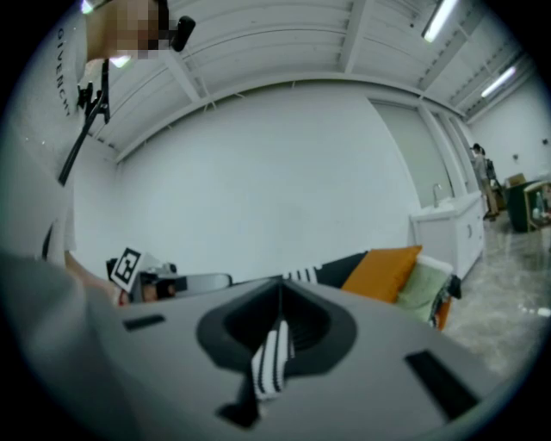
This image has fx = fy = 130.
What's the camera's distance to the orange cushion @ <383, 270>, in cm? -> 55.2cm, roughly.
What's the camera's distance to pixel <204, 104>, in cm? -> 118.0cm, roughly.
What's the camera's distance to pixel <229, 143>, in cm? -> 119.4cm, roughly.
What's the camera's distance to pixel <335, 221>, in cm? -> 102.7cm, roughly.
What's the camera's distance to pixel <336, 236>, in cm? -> 101.0cm, roughly.
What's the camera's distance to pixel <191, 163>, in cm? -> 120.3cm, roughly.
